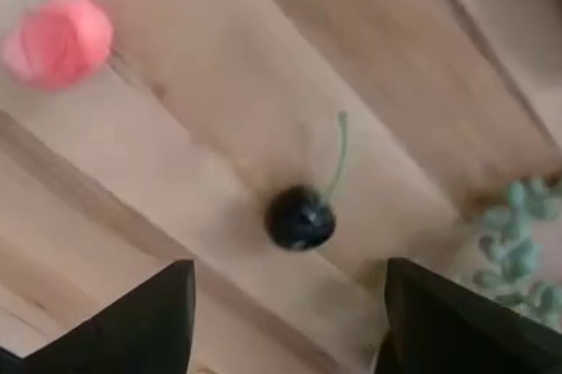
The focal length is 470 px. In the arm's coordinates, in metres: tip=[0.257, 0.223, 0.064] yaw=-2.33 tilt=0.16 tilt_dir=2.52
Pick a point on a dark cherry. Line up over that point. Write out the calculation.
Dark cherry: at (299, 216)
Spot straight below the gripper: (275, 145)
Gap right in the picture ≈ 0.007 m
Gap up in the picture ≈ -0.019 m
Picture right, in the arm's axes = (cos(yaw), sin(yaw)) = (cos(-2.33), sin(-2.33)) = (-0.688, -0.725)
Picture up, in the arm's axes = (-sin(yaw), cos(yaw)) = (0.725, -0.688)
Move = gap right × picture right + gap up × picture up = 0.007 × (-0.688, -0.725) + (-0.019) × (0.725, -0.688) = (-0.019, 0.008) m
Target = tip + move = (0.257, 0.223) + (-0.019, 0.008) = (0.238, 0.231) m
Length of the move = √((-0.019)² + 0.008²) = 0.021 m
Lined up before moving (within 0.02 m)? 0.021 ≥ 0.02, so no
